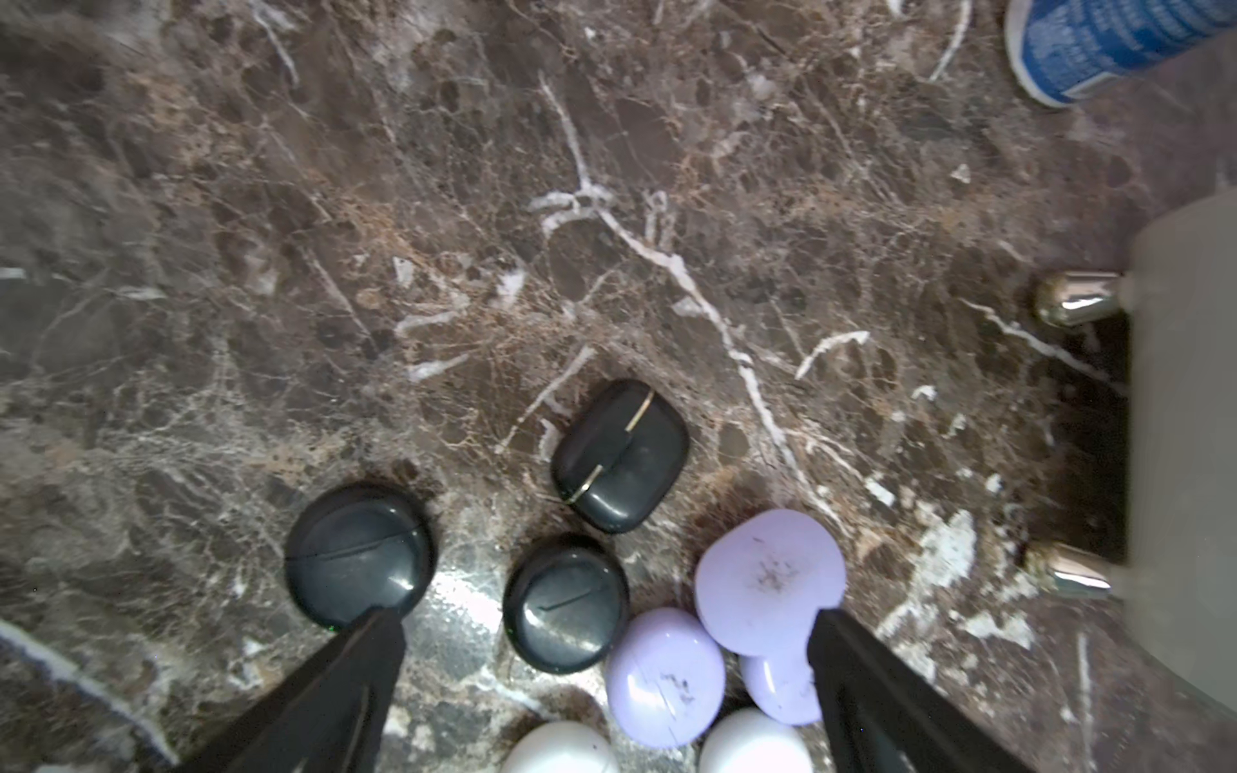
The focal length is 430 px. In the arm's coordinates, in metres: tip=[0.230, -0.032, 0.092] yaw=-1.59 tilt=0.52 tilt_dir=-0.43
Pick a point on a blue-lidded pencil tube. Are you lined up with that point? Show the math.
Blue-lidded pencil tube: pixel (1076, 44)
Where the gripper would land: (560, 515)
Gap right in the picture ≈ 0.225 m
Gap up in the picture ≈ 0.191 m
Picture right, in the arm's axes = (cos(yaw), sin(yaw)) = (cos(-1.59), sin(-1.59)) = (-0.019, -1.000)
Picture up, in the arm's axes = (-sin(yaw), cos(yaw)) = (1.000, -0.019)
Move = gap right × picture right + gap up × picture up = 0.225 × (-0.019, -1.000) + 0.191 × (1.000, -0.019) = (0.187, -0.229) m
Target = tip + move = (0.230, -0.032) + (0.187, -0.229) = (0.417, -0.261) m
Distance to move = √(0.187² + (-0.229)²) = 0.296 m
Lined up (within 0.02 m)? 0.296 ≥ 0.02, so no
